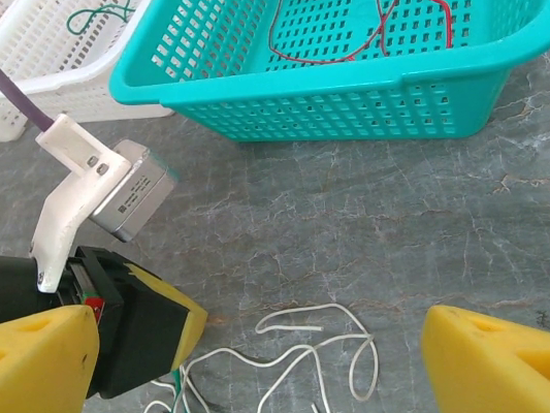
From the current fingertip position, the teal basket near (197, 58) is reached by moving 5.0 cm to the left, 1.3 cm up and 26.6 cm forward.
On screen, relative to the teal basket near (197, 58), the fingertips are lower.
